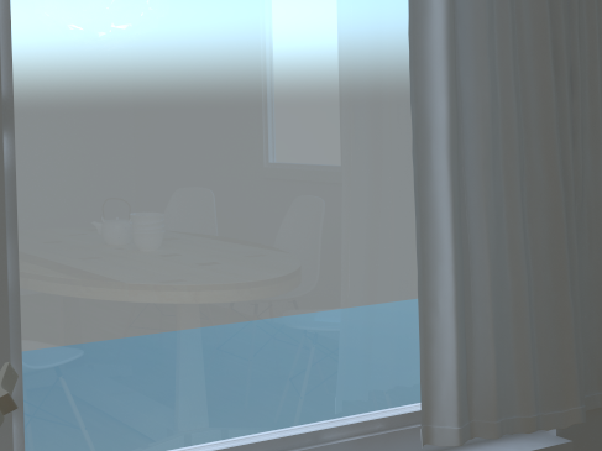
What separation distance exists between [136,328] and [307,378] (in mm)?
423

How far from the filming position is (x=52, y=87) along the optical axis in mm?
1992

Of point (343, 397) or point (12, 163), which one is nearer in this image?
point (12, 163)

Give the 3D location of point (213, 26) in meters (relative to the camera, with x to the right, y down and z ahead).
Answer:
(-0.18, -0.40, 2.17)

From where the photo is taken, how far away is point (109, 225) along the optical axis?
2079 millimetres

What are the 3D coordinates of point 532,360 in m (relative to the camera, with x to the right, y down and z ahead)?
(0.48, 0.28, 2.41)

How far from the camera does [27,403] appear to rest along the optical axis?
2.02m

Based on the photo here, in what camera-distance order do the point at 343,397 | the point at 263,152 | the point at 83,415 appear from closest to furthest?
the point at 83,415 < the point at 263,152 < the point at 343,397

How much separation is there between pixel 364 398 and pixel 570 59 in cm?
88

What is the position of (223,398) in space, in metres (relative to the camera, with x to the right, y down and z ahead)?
(-0.16, 0.35, 2.25)

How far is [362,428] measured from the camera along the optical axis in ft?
8.00

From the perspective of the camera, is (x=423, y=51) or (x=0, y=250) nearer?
(x=0, y=250)

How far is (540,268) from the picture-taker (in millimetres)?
2432

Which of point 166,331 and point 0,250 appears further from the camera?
point 166,331

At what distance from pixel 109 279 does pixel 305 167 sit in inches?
19.7

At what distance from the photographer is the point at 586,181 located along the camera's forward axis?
255 centimetres

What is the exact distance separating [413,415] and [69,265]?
2.95 feet

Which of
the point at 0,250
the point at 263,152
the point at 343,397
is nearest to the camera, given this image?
the point at 0,250

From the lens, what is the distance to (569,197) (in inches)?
97.0

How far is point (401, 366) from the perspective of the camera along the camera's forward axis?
2506mm

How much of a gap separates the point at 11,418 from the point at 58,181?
0.44m

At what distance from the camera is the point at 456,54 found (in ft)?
7.76

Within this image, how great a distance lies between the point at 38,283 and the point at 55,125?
296 millimetres
